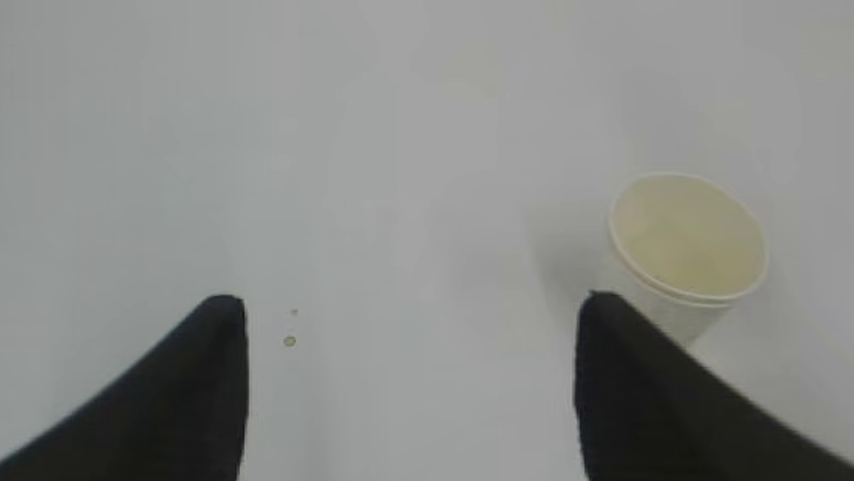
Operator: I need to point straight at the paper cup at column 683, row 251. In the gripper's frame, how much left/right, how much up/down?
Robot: 145 mm right, then 121 mm down.
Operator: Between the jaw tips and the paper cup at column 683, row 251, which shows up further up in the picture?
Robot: The paper cup at column 683, row 251.
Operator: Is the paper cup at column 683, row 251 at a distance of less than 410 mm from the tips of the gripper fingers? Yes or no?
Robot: Yes.
